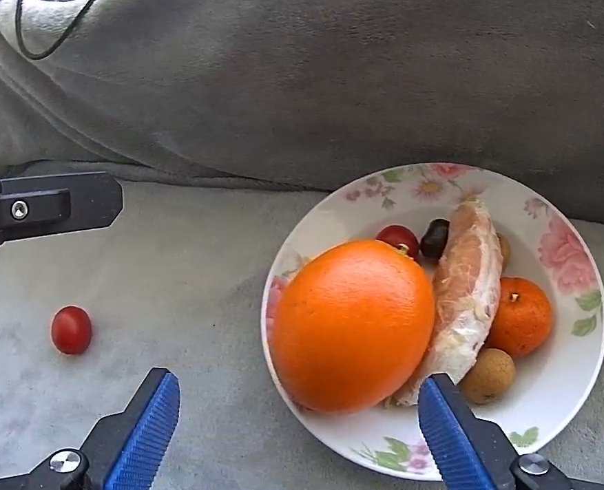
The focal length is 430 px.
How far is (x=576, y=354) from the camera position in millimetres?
167

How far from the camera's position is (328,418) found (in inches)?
7.07

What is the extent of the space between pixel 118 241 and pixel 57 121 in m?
0.137

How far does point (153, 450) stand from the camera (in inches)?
3.42

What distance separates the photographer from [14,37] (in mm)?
232

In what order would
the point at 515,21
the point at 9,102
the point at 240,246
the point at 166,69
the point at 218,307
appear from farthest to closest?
the point at 9,102
the point at 240,246
the point at 218,307
the point at 166,69
the point at 515,21

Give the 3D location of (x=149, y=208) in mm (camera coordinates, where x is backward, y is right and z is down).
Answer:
(-331, -124, -30)

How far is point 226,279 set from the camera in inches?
10.64

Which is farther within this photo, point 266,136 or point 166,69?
point 266,136

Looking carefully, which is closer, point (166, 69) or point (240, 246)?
point (166, 69)

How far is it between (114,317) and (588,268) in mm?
296

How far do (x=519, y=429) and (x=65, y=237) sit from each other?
1.209 feet

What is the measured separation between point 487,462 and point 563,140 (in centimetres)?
19.4

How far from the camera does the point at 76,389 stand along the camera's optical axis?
24.4 centimetres

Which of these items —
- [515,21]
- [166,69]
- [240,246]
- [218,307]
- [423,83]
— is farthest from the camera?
[240,246]

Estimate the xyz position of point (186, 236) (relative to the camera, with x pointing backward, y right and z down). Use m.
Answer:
(-0.302, -0.083, -0.007)

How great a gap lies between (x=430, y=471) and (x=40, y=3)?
1.118 feet

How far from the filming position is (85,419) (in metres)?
0.230

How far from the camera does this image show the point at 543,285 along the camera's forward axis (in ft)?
0.660

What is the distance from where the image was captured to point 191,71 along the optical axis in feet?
0.721

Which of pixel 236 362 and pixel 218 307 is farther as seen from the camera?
pixel 218 307

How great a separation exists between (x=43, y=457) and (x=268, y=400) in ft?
0.536

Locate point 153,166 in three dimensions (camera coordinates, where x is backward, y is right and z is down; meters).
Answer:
(-0.340, -0.125, -0.068)
